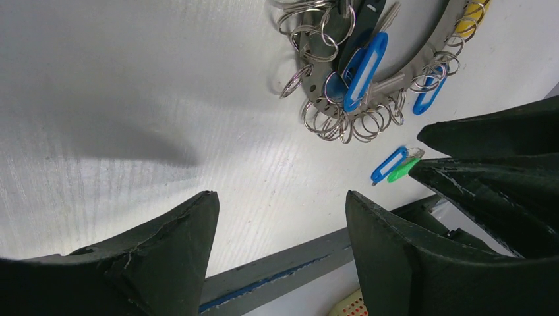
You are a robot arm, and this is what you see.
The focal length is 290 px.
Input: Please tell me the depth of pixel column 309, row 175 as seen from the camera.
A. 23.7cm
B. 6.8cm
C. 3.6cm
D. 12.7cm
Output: A
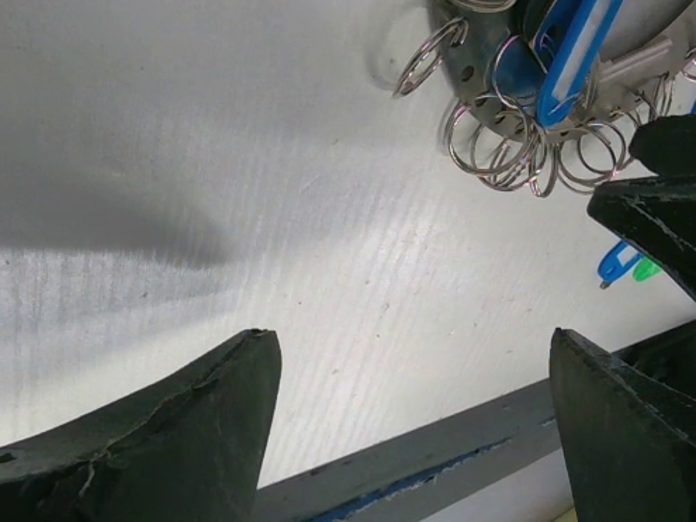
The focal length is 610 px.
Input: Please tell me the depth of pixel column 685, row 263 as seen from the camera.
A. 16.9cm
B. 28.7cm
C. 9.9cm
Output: A
